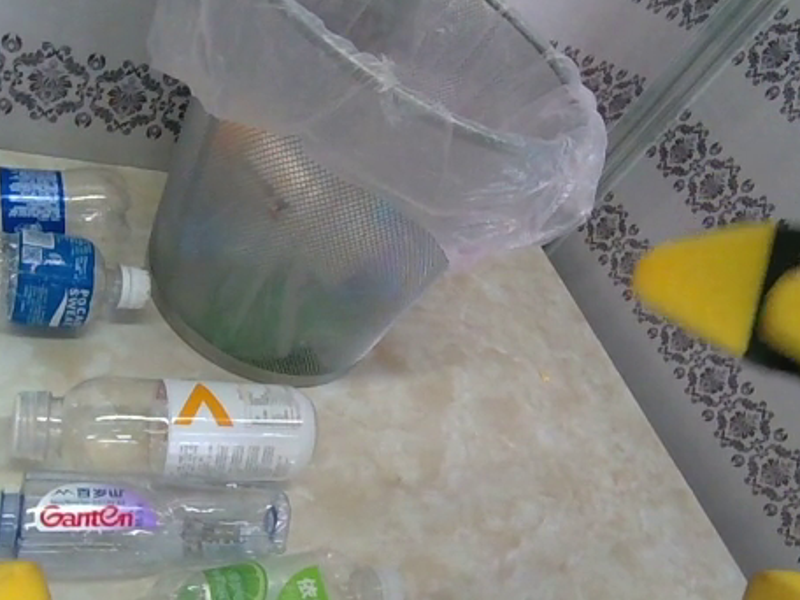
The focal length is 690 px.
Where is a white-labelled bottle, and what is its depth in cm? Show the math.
Location: (83, 527)
Opposite edges: (124, 476), (124, 576)
Size in the image = 576 - 476 = 100 px
Physical size: about 5.8 cm
Distance from the camera = focal length * physical size / size in the image = 690 * 5.8 / 100 = 40.0 cm
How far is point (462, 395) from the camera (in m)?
0.668
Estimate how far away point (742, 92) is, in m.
0.751
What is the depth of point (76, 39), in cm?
52.0
